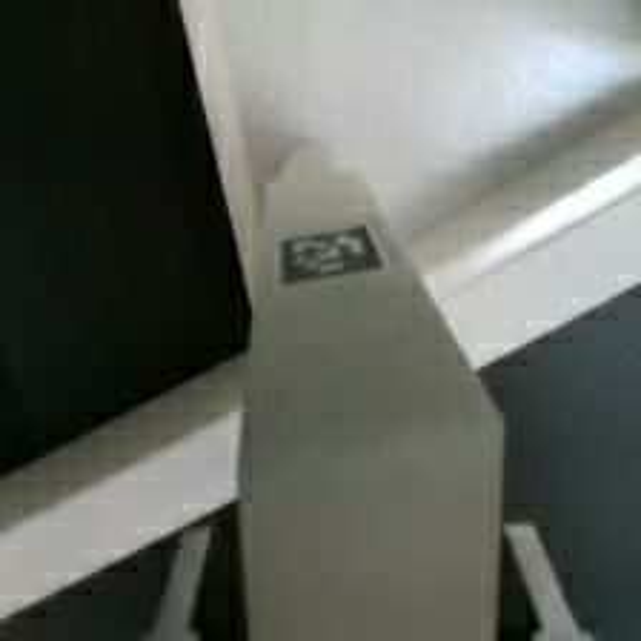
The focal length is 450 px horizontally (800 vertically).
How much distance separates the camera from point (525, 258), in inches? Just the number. 6.5
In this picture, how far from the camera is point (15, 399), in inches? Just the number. 7.4
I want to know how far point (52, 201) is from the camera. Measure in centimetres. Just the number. 17.4
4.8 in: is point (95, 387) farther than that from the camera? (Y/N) Y
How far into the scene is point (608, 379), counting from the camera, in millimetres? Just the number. 211
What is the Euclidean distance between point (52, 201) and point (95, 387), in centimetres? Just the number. 4.6
